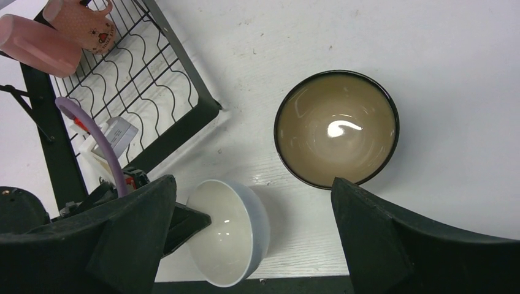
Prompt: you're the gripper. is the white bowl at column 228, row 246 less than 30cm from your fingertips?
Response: yes

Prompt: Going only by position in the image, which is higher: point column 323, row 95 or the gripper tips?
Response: Point column 323, row 95 is higher in the image.

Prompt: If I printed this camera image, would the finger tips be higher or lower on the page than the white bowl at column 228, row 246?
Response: In the camera image, the finger tips appear higher than the white bowl at column 228, row 246.

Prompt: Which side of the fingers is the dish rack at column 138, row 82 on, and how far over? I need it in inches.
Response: That's 8.0in left.

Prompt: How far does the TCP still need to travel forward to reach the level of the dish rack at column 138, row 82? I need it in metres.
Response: Still 0.297m.

